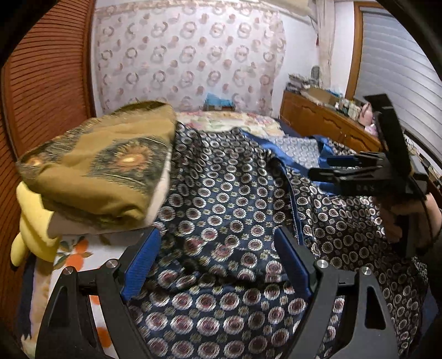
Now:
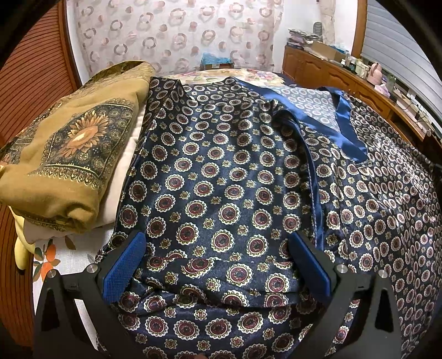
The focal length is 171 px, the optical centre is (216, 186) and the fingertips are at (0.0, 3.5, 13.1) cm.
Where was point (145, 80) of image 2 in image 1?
[173, 123]
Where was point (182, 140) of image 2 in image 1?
[202, 177]
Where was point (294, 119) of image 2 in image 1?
[282, 164]
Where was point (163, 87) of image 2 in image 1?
[187, 135]
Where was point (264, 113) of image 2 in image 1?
[260, 160]
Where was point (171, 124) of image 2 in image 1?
[194, 164]
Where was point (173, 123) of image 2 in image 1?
[195, 164]
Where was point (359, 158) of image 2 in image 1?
[333, 192]
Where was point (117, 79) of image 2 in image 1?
[148, 117]
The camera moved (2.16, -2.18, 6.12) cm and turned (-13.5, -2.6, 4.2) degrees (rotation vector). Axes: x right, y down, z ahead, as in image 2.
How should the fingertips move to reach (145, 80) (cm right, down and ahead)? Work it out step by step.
In image 1: (173, 123)
Lens distortion: too large to triangulate
Depth ≈ 18.0 cm
Right of the camera ≈ -9.3 cm
Down from the camera ≈ -13.9 cm
From the fingertips = (right, down, depth) − fingertips = (-9.3, -13.9, 18.0) − (0.0, 3.5, 13.1) = (-9.3, -17.4, 4.9) cm
If I closed now, would that point be between the fingertips? no
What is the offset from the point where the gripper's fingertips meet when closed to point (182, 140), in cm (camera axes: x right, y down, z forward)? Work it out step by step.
In image 1: (202, 177)
Lens distortion: too large to triangulate
Depth ≈ 15.6 cm
Right of the camera = (x − centre x) × depth / focal length = (182 − 216) × 15.6 / 171 = -3.1 cm
Down from the camera = (y − centre y) × depth / focal length = (140 − 186) × 15.6 / 171 = -4.2 cm
From the fingertips = (right, down, depth) − fingertips = (-3.1, -4.2, 15.6) − (0.0, 3.5, 13.1) = (-3.1, -7.7, 2.5) cm
If I closed now, would that point be between the fingertips? no
